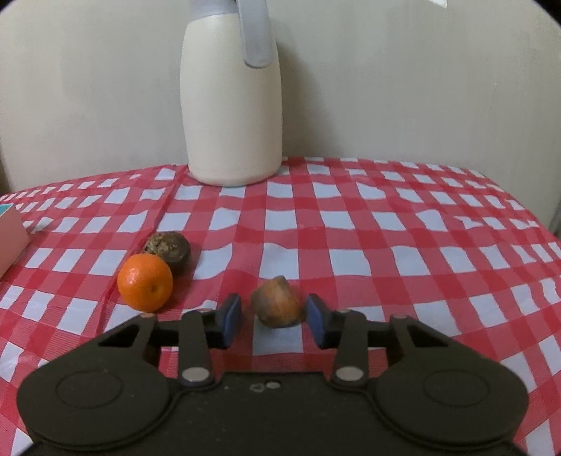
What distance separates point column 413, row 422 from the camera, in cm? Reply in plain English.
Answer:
Point column 413, row 422 sits 3.7 cm from the camera.
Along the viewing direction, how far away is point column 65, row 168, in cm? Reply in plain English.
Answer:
In this image, the depth of point column 65, row 168 is roughly 41.5 cm.
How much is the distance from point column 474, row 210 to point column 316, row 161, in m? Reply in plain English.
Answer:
A string stretched from point column 474, row 210 to point column 316, row 161 would measure 0.243 m.
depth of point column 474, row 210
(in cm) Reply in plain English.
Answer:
From the viewpoint of this photo, point column 474, row 210 is 27.1 cm away.
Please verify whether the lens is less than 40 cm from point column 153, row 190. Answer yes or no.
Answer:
Yes.
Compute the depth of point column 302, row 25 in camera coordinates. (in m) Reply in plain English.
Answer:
In camera coordinates, point column 302, row 25 has a depth of 0.298 m.
